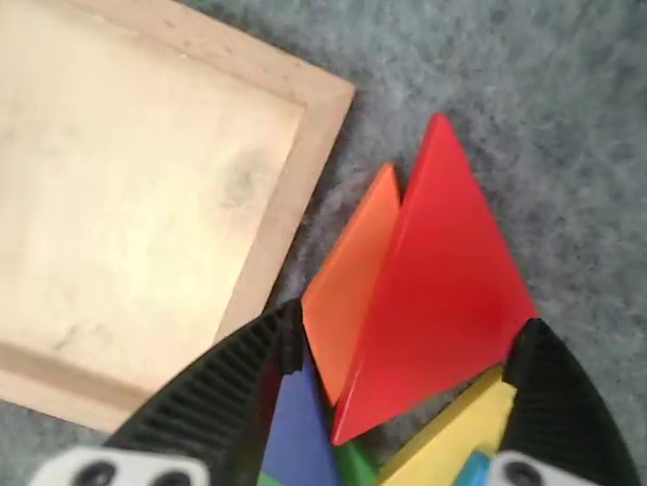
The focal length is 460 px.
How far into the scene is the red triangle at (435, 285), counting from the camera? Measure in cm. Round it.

13 cm.

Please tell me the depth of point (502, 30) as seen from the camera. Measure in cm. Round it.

The camera is 13 cm from point (502, 30).

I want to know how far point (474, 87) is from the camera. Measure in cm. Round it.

It's 13 cm away.

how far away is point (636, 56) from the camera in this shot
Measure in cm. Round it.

Its depth is about 13 cm.

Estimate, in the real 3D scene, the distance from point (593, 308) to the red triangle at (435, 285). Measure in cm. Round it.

My estimate is 6 cm.

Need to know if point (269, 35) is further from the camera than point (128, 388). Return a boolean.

false

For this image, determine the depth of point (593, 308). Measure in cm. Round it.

15 cm from the camera.

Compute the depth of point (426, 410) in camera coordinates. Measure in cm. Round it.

Roughly 15 cm from the viewpoint.

